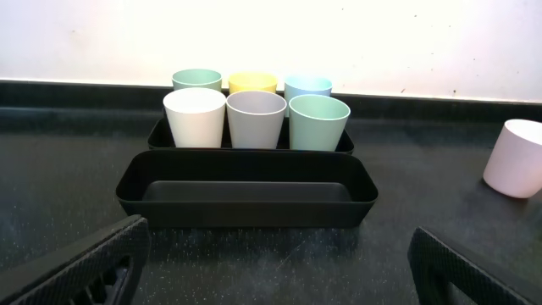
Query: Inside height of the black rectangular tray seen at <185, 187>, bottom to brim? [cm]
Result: 4.3 centimeters
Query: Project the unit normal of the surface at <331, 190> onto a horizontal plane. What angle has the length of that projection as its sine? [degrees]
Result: 3 degrees
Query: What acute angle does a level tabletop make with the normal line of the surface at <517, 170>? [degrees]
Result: 9 degrees
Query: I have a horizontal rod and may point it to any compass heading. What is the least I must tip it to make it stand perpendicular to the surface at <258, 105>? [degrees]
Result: 24 degrees
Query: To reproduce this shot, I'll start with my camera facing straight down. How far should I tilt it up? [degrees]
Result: 57 degrees
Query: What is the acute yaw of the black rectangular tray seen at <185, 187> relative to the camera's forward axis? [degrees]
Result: 82 degrees
